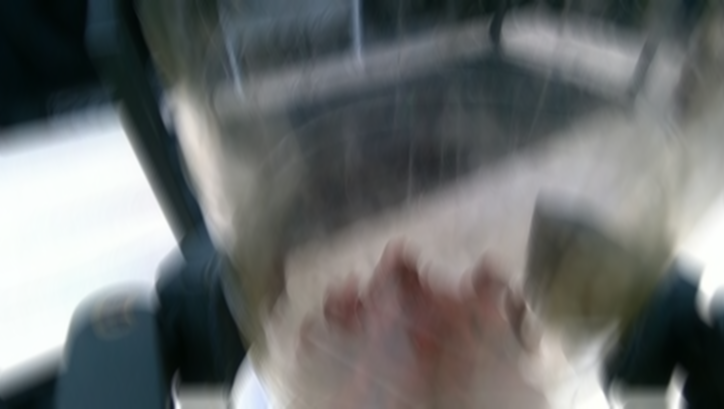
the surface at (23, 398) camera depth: 62 mm.
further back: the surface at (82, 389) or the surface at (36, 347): The surface at (36, 347).
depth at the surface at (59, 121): 1999 mm.
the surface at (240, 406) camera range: 179 mm.
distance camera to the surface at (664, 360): 73 mm.
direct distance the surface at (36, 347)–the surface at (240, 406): 116 mm.
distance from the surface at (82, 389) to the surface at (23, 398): 19 mm.
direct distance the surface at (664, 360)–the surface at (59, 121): 2487 mm.
